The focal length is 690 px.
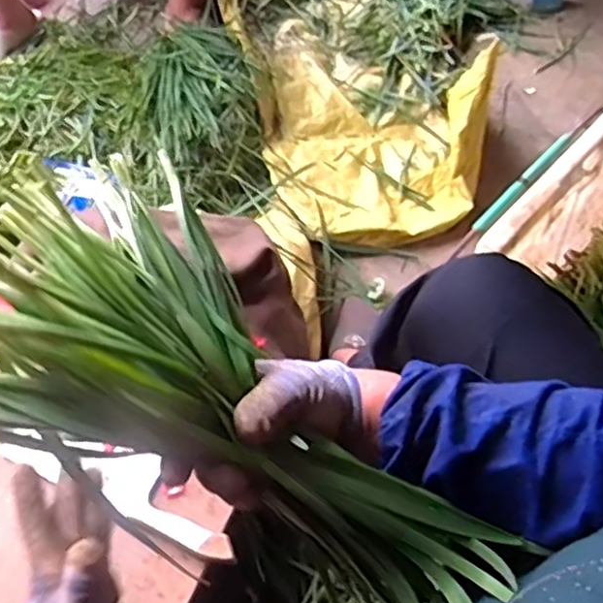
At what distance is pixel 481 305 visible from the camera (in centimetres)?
61.7

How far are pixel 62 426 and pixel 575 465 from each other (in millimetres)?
323

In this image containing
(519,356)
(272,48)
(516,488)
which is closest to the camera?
(516,488)

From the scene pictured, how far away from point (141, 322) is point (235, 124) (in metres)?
0.912

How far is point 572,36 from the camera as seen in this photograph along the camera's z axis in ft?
4.905

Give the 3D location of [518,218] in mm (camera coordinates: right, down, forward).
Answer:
(233, -90, 766)

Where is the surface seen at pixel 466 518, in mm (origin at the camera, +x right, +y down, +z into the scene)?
(108, 143, 464)

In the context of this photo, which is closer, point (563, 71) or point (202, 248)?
point (202, 248)

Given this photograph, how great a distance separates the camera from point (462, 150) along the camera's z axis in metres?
1.195

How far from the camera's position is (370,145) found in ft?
4.201

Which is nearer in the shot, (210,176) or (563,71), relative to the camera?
(210,176)

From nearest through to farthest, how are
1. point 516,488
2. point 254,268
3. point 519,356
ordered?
point 516,488 → point 519,356 → point 254,268

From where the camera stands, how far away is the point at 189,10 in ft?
4.663

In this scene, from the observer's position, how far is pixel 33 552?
0.437 metres

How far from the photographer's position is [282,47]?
4.740 feet

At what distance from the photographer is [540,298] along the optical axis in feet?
1.984

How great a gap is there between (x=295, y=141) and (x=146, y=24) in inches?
20.76

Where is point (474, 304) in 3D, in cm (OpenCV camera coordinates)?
(15.1, 0.3, 61.9)

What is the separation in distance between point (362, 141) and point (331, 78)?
0.189 meters

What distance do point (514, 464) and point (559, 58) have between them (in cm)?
124.5

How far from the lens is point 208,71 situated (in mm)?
1285

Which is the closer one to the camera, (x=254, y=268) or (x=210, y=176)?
(x=254, y=268)

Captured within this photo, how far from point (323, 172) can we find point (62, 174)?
48.9cm
